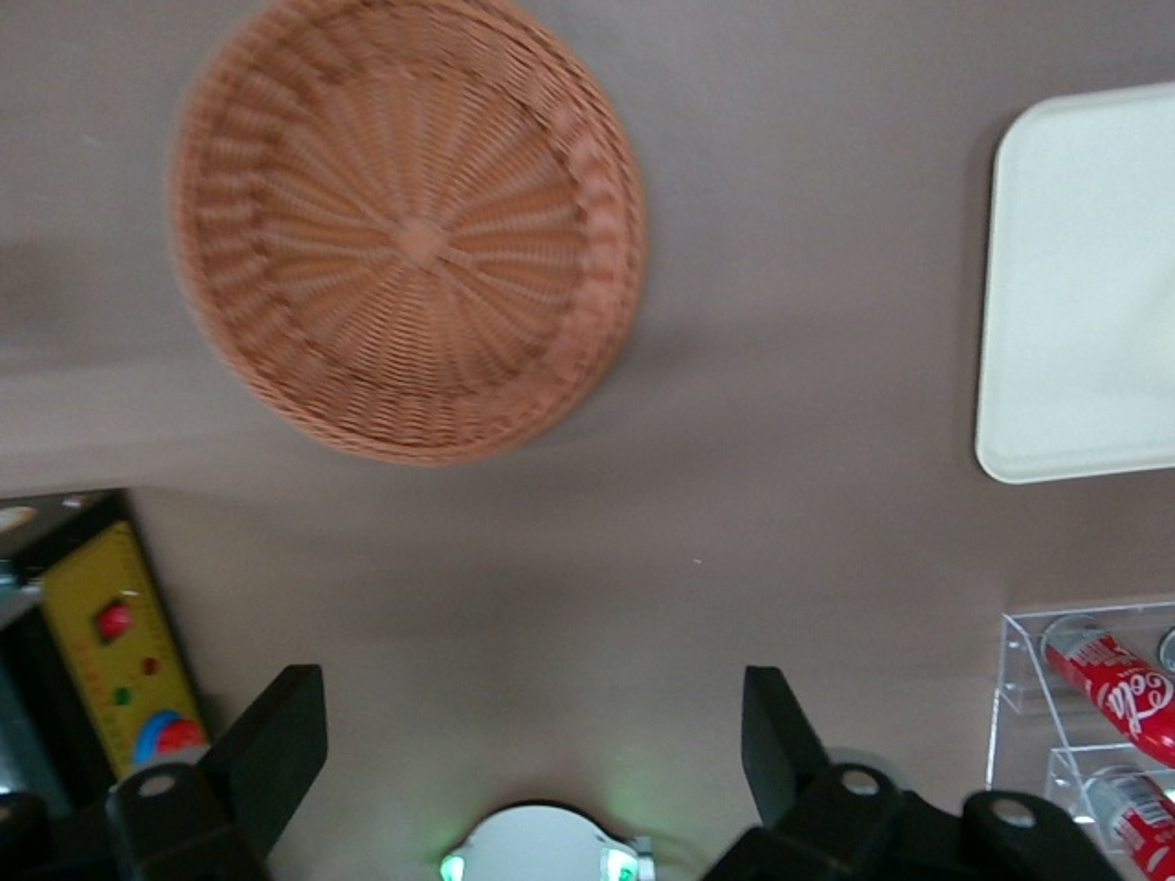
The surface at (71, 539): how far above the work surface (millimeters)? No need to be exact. Its height is 65 mm.
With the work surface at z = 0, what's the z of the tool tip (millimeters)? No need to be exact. I'd estimate 372 mm.
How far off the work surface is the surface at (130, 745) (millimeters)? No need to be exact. Its height is 83 mm.
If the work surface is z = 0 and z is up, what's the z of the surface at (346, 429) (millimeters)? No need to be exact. It's 56 mm up.
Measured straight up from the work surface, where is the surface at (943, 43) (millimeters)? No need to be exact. Its height is 0 mm.
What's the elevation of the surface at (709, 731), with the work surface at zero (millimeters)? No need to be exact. It's 0 mm up.
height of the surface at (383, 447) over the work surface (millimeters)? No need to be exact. Its height is 63 mm.
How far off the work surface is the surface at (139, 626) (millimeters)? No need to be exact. It's 35 mm up.
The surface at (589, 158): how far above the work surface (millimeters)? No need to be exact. It's 33 mm up.
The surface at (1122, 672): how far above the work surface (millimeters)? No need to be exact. Its height is 101 mm.
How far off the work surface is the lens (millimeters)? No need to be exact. The camera is at 507 mm.
